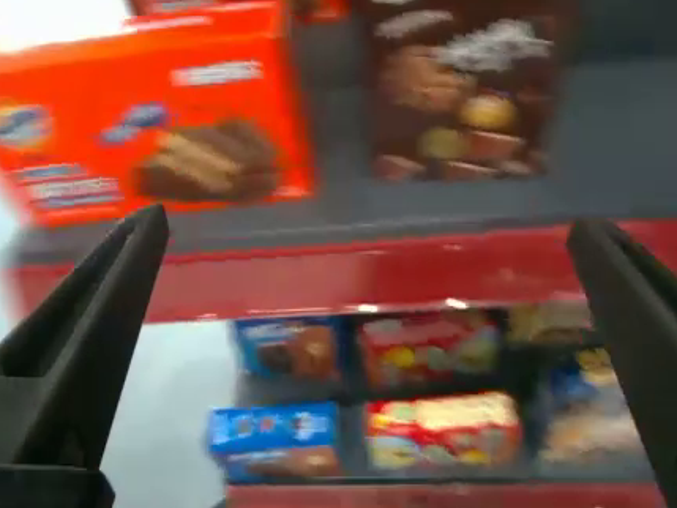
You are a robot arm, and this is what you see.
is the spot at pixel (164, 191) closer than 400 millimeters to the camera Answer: yes
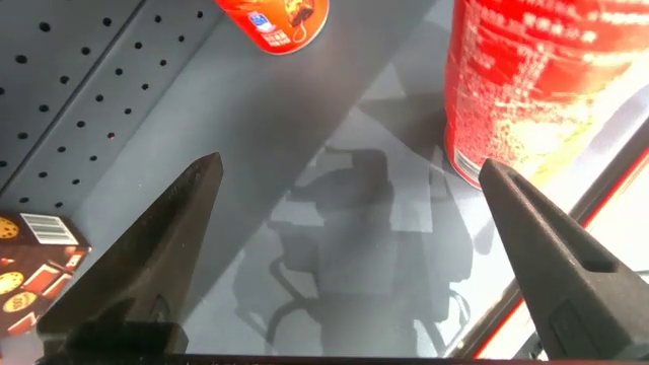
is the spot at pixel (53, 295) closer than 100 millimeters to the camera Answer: no
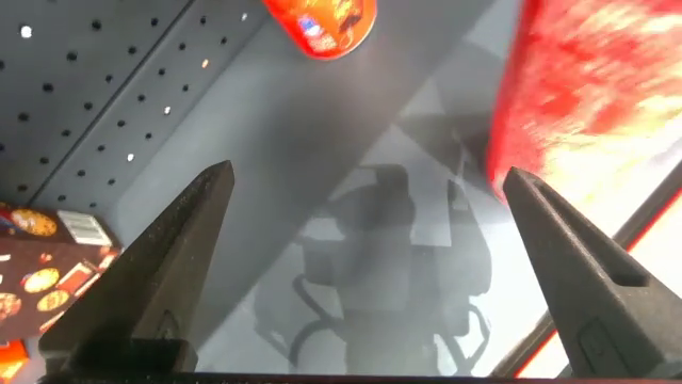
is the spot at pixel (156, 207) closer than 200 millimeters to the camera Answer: no
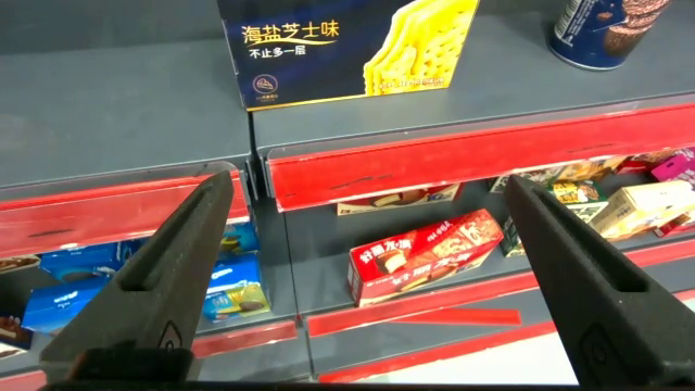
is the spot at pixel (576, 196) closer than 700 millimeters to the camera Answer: yes
